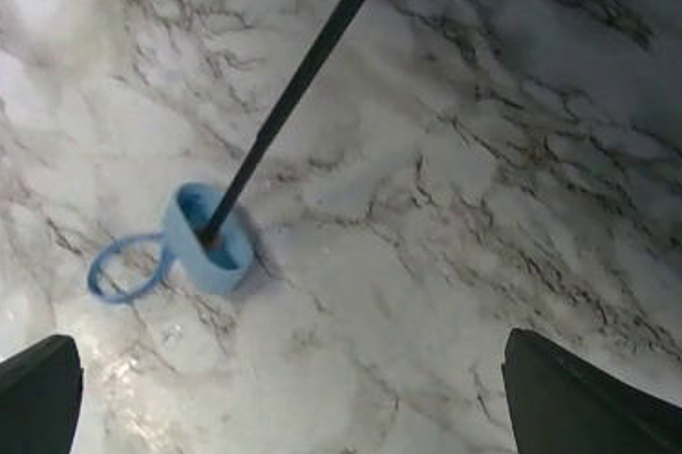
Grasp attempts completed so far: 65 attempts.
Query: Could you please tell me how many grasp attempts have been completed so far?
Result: 65 attempts
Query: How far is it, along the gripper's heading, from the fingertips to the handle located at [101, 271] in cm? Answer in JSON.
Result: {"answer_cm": 15.9}
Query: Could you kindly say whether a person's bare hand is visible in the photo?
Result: No, there isn't a person's bare hand visible in the photo.
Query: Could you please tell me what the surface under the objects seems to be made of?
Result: It seems to be marble, or a material with a marble-like pattern.
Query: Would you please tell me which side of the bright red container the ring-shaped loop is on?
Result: The container is actually light blue rather than red, and the loop is on its left side.
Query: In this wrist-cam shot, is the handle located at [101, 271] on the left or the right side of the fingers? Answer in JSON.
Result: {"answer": "left"}
